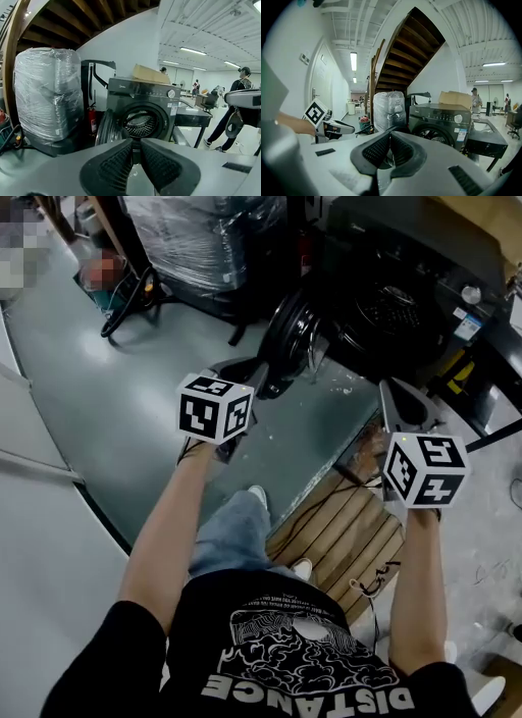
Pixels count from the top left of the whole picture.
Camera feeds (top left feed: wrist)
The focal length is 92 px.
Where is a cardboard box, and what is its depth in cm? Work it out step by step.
Pixel: (151, 73)
Opposite edges: (133, 71), (170, 83)
Apparent size = √((170 - 133)² + (83 - 71)²) = 39 px
True size ≈ 57.8 cm
Distance = focal length · true size / apparent size = 92 · 57.8 / 39 = 136.3 cm
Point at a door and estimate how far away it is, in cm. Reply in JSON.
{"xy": [104, 128], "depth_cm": 32.2}
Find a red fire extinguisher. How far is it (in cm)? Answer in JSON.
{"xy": [91, 118], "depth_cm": 104.4}
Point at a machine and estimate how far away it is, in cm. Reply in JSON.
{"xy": [142, 102], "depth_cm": 69.0}
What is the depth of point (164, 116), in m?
0.740
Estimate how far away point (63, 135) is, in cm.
69.4
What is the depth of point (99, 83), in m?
1.372
